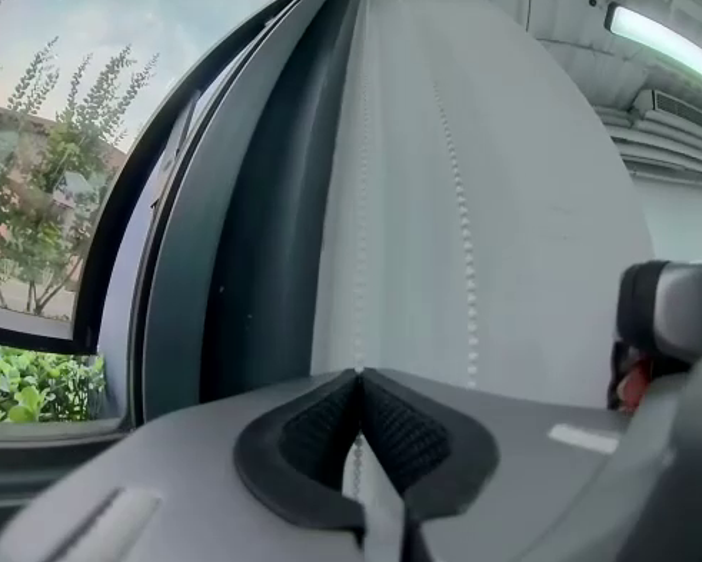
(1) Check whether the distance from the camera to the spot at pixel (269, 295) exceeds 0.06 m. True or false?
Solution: True
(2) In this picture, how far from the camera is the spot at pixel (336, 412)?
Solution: From where the picture was taken, the spot at pixel (336, 412) is about 0.091 m away.
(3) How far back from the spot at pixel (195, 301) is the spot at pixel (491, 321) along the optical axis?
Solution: The depth gap between the spot at pixel (195, 301) and the farther spot at pixel (491, 321) is 0.021 m.
